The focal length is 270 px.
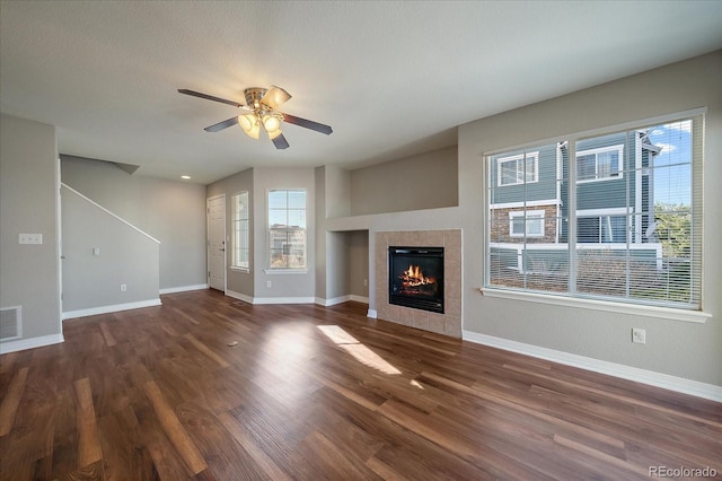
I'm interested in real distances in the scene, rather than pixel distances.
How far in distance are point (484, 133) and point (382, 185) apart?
222cm

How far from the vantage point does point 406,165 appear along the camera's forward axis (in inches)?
189

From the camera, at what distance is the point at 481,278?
3.22 m

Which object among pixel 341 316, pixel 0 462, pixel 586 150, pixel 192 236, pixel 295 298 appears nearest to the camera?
pixel 0 462

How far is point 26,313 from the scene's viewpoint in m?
3.12

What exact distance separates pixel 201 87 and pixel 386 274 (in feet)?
10.5

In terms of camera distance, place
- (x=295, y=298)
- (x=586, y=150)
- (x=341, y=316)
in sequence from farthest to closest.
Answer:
(x=295, y=298), (x=341, y=316), (x=586, y=150)

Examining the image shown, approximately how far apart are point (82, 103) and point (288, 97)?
7.43 feet

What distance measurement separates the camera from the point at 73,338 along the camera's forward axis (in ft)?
11.2

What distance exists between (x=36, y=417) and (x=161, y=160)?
13.5ft

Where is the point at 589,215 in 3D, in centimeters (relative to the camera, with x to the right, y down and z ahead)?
(219, -24, 262)

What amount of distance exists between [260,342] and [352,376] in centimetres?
139

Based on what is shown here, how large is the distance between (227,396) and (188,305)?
3653mm

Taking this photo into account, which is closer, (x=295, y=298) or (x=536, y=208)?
(x=536, y=208)

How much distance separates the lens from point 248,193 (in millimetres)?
5438

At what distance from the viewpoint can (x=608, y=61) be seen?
2.18 meters

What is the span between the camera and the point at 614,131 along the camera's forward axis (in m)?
2.49

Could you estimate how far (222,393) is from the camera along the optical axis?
218 cm

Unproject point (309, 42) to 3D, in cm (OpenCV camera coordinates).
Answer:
(-36, -140, 193)

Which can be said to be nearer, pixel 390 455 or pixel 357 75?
pixel 390 455

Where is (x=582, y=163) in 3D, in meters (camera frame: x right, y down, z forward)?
(2.15, -0.75, 2.65)

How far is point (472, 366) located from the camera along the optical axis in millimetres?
2639

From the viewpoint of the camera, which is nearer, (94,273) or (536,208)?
(536,208)
